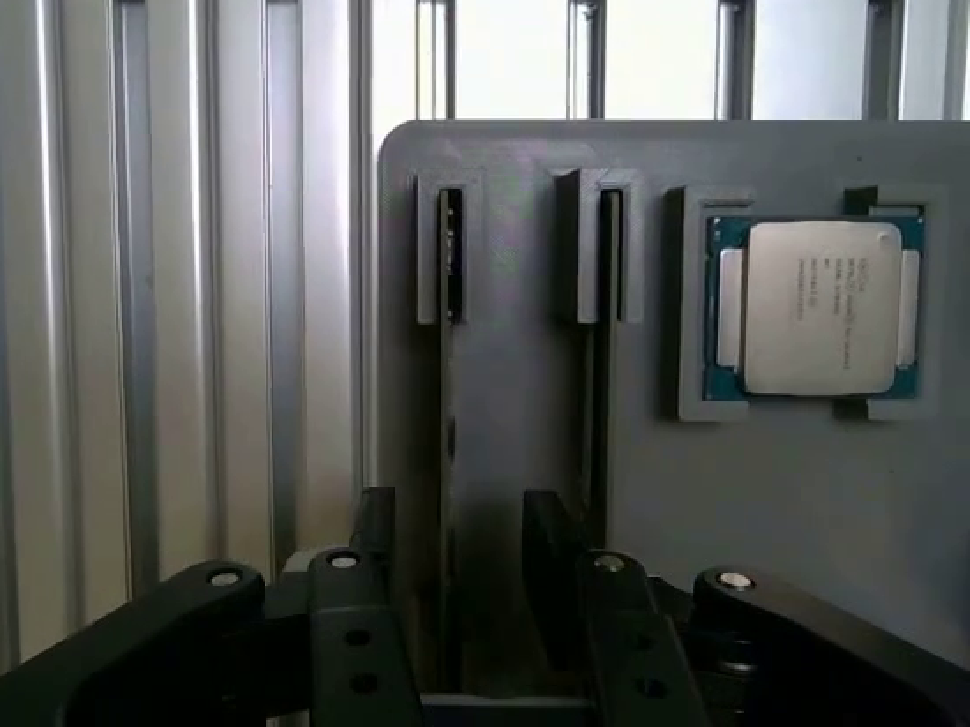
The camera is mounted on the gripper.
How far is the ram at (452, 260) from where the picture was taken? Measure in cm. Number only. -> 16.3
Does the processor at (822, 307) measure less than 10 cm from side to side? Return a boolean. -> true
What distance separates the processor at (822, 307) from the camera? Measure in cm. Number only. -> 16.6
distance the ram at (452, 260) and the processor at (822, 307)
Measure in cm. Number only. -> 9.0
